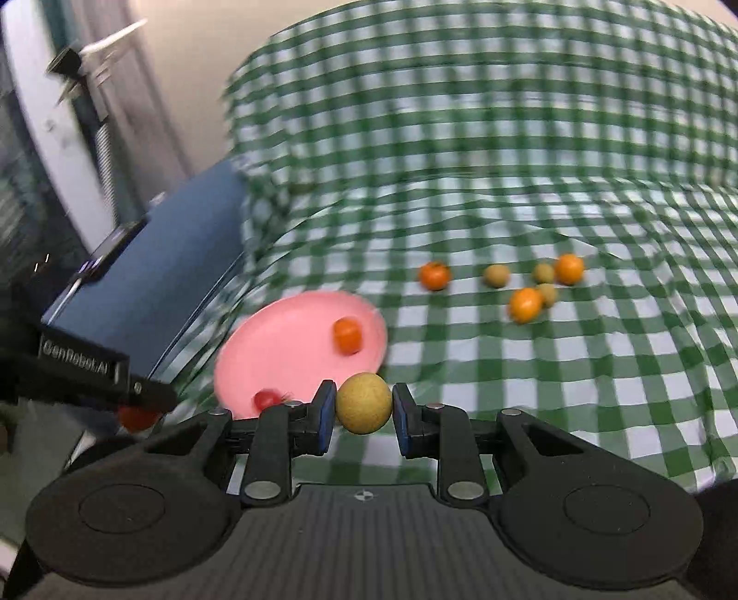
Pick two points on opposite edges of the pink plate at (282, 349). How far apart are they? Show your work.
Physical span ≈ 20.3 cm
Edges: (214, 386), (379, 312)
Span in the image = √((379 - 214)² + (386 - 312)²) = 181 px
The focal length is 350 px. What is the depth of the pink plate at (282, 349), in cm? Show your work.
Distance from the camera = focal length × physical span / span in the image = 350 × 20.3 / 181 = 39.3 cm
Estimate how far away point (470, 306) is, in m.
0.397
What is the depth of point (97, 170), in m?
0.733
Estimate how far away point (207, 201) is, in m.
0.514
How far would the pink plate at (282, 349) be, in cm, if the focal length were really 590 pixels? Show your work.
Distance from the camera = focal length × physical span / span in the image = 590 × 20.3 / 181 = 66.2 cm
